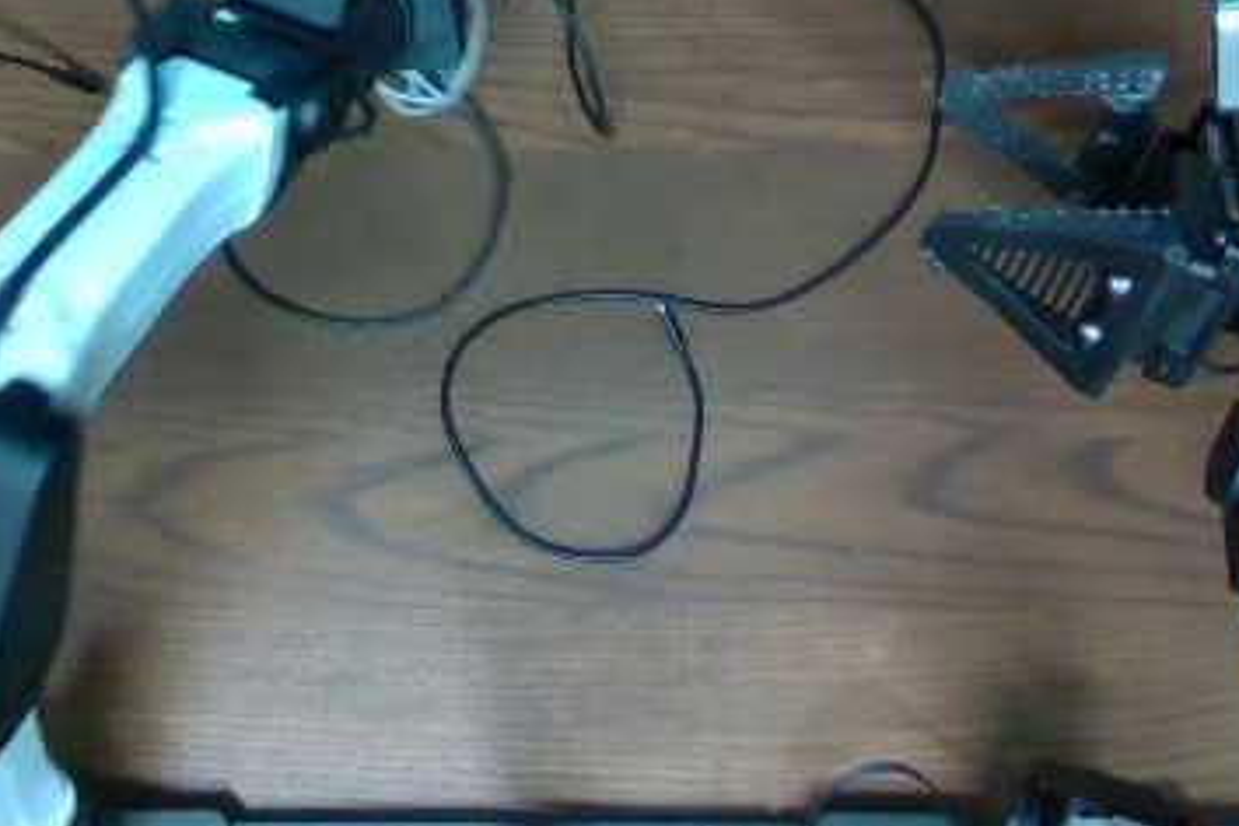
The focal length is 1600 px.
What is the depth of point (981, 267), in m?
0.551
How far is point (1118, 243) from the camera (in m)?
0.519
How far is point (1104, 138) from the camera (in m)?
0.621
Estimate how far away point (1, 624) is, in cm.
46.0
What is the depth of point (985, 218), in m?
0.543
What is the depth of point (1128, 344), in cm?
53.1
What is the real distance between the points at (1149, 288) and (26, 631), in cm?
37.5
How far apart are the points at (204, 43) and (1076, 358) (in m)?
0.333
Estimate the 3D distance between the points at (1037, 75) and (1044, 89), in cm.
0.6
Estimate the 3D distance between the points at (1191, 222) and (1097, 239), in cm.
3.2
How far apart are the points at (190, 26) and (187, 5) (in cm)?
1.4
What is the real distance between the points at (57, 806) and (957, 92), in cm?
47.4
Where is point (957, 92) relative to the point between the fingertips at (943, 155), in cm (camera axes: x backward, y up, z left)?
-3.5, 2.7, -1.8
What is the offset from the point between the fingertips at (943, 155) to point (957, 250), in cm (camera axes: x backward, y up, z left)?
4.0, -3.5, 0.9
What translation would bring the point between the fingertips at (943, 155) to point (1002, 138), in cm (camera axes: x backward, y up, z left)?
-4.0, 0.9, -3.8
